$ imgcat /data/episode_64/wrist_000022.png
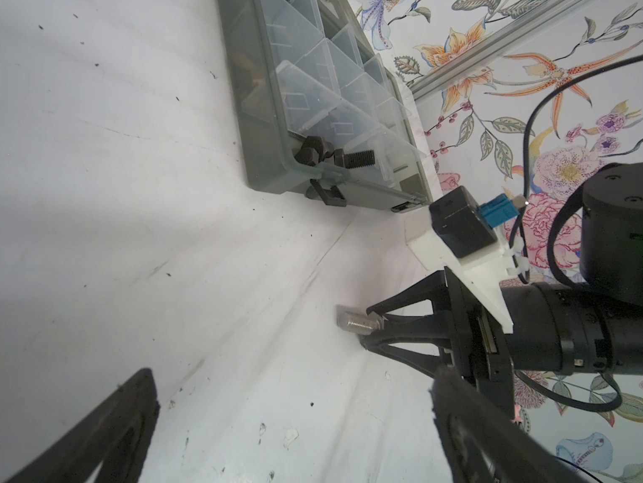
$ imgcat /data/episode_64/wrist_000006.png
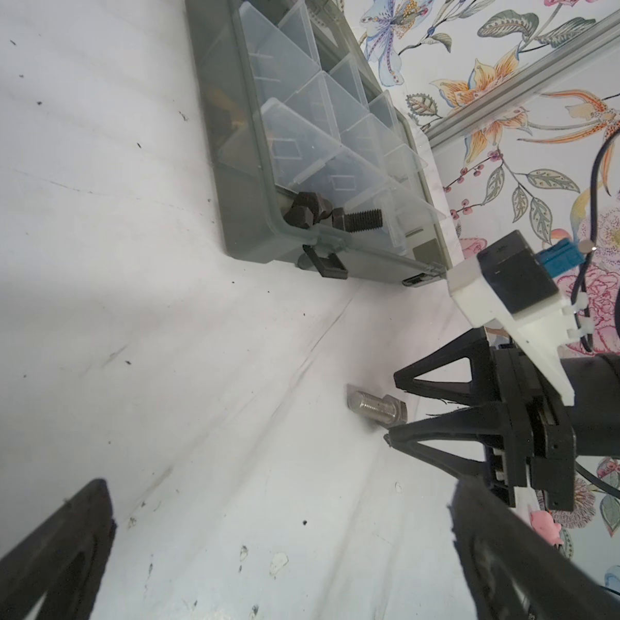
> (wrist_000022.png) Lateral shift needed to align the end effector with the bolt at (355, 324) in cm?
5.4 to the right
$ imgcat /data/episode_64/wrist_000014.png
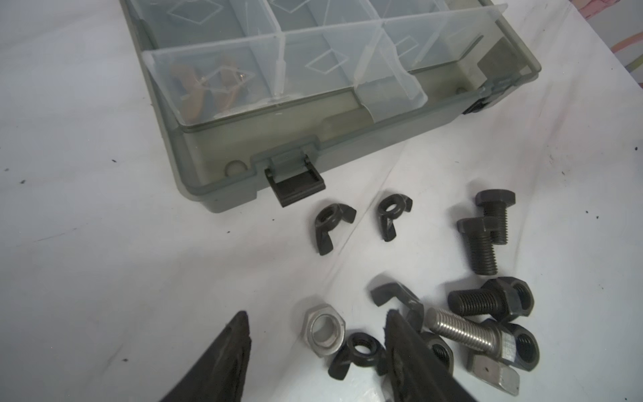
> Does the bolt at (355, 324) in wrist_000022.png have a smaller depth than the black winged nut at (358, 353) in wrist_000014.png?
nope
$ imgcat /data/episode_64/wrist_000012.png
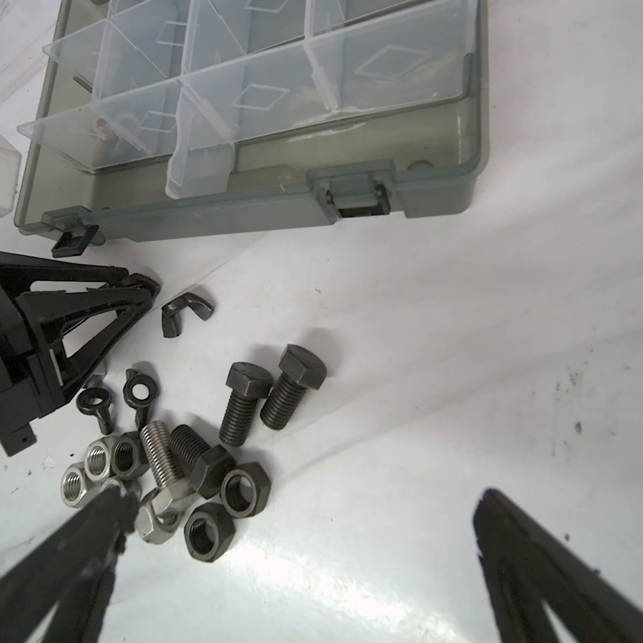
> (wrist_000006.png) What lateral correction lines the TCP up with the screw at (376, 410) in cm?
7.1 to the right
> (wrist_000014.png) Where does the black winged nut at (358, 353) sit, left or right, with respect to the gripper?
right
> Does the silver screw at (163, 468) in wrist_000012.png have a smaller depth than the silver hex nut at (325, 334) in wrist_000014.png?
nope
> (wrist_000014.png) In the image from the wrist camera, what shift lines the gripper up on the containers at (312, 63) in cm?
0.2 to the left, then 9.4 up
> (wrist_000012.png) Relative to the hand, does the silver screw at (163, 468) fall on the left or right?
left
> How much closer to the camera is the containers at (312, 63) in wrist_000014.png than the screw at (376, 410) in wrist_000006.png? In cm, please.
10.2
